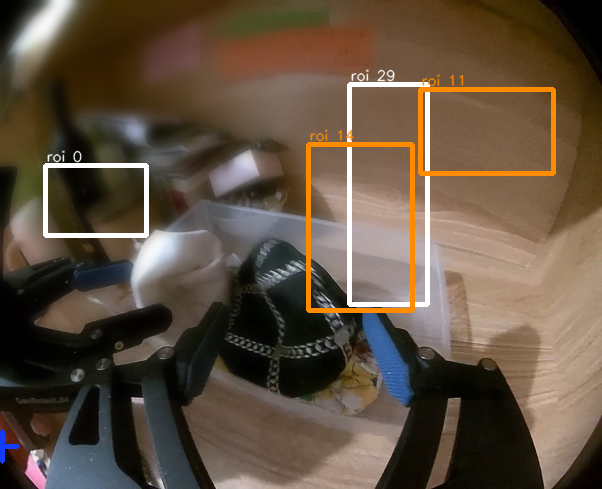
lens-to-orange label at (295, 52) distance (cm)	20
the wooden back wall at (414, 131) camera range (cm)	22
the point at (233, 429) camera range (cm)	13
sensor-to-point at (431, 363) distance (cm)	6
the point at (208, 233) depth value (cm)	17
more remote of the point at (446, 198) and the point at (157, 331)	point at (446, 198)
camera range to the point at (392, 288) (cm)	22
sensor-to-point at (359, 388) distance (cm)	14
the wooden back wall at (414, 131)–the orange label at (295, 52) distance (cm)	17
